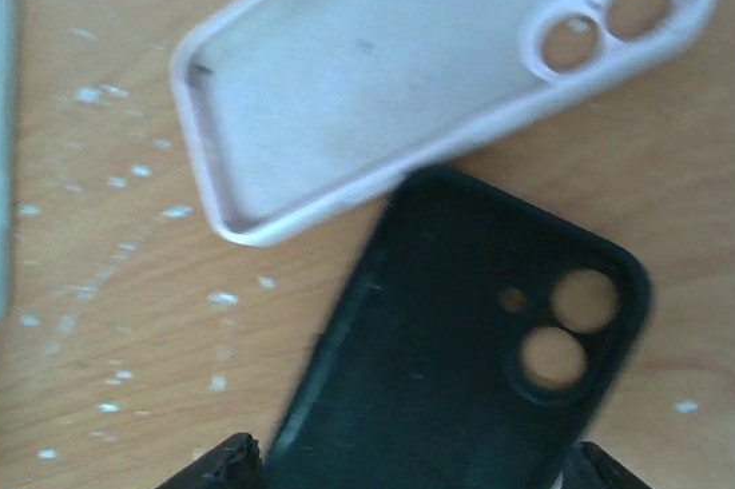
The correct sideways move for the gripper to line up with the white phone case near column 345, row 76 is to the left.
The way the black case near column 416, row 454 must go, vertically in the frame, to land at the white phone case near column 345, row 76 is up.
